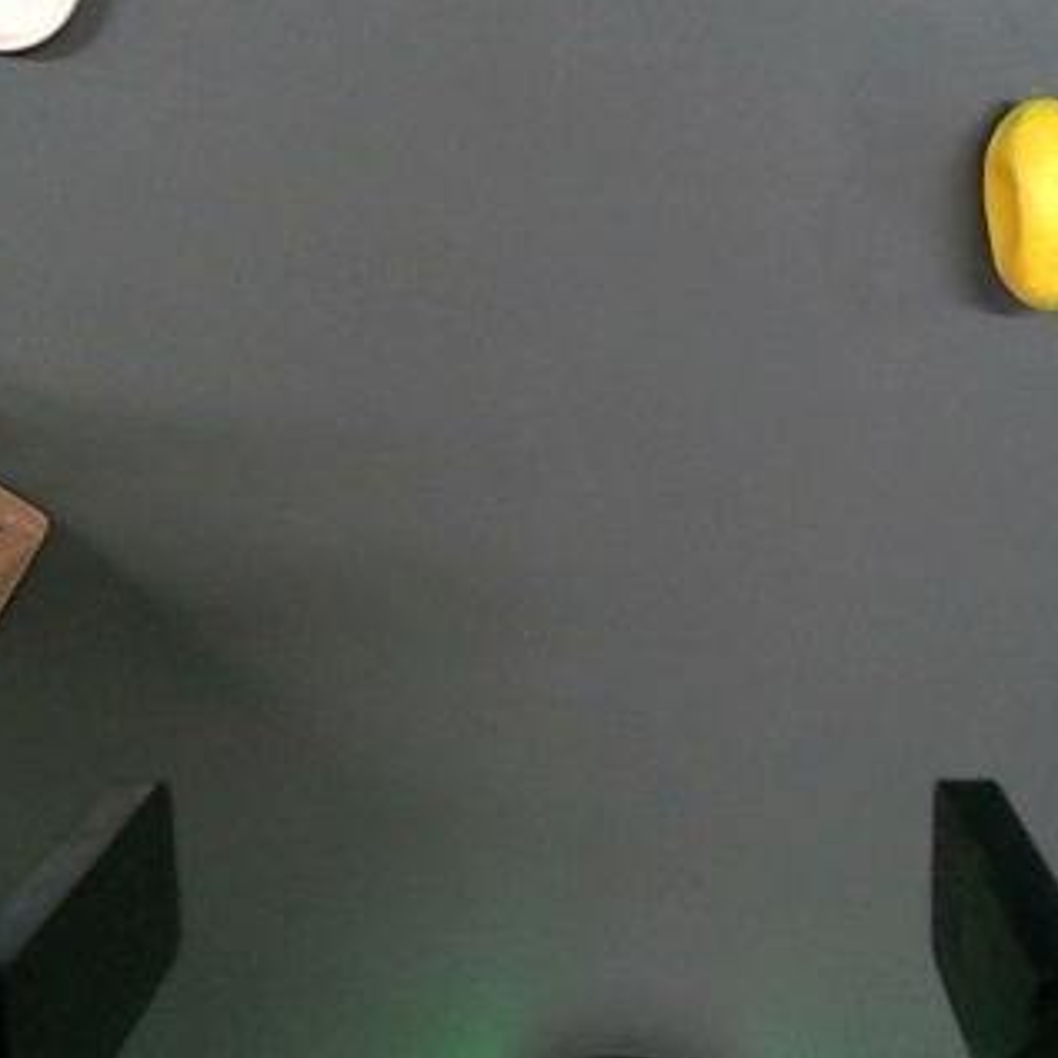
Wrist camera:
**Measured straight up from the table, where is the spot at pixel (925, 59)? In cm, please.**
0.0

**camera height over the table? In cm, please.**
54.3

